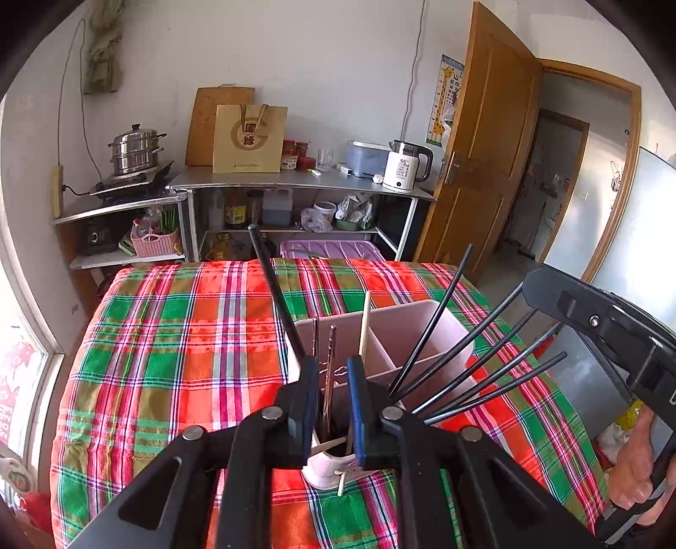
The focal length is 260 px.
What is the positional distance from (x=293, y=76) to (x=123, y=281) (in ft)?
4.221

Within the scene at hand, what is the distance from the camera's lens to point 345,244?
1.439m

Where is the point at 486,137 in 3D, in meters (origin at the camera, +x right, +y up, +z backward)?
(0.812, 0.850, -1.028)

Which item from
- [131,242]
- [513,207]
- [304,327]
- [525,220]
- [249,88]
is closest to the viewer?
[304,327]

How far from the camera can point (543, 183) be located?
2527 mm

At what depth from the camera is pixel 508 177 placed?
1.289 metres

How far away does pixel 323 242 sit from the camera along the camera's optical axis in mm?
1416

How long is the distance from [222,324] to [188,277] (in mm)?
137

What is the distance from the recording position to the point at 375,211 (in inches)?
59.32

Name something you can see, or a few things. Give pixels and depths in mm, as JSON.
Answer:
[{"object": "pink utensil holder", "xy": [392, 338], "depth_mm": 227}, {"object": "plaid tablecloth", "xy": [168, 338], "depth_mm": 304}]

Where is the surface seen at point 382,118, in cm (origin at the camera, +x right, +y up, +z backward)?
(27.6, 103.5, -124.5)

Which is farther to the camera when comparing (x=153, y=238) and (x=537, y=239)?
(x=537, y=239)

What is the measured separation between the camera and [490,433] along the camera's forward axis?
259mm

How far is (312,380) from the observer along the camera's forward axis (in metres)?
0.100

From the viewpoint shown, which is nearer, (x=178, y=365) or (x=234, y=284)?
(x=178, y=365)

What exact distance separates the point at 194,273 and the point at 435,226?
1230 mm

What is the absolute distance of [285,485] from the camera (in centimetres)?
19.4

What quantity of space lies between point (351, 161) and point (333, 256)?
1.727 feet
